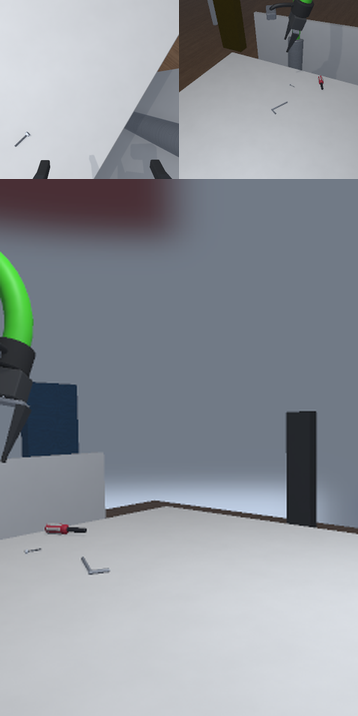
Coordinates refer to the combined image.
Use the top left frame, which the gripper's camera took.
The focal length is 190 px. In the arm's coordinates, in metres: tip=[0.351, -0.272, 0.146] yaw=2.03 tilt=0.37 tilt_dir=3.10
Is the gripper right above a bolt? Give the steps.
Bolt: pixel (23, 138)
Where the gripper would land: (74, 125)
Error right in the picture ~ -0.073 m
Error up in the picture ~ -0.015 m
Picture right, in the arm's axes = (cos(yaw), sin(yaw)) = (cos(2.03), sin(2.03)) = (-0.443, 0.896)
Picture up, in the arm's axes = (-sin(yaw), cos(yaw)) = (-0.896, -0.443)
Move = error right * picture right + error up * picture up = -0.073 * (-0.443, 0.896) + (-0.015) * (-0.896, -0.443) = (0.046, -0.059) m
Goal = tip + move = (0.351, -0.272) + (0.046, -0.059) = (0.397, -0.331) m
Distance to move = sqrt(0.046**2 + (-0.059)**2) = 0.075 m
Lined up (within 0.02 m)? 0.075 >= 0.02, so no
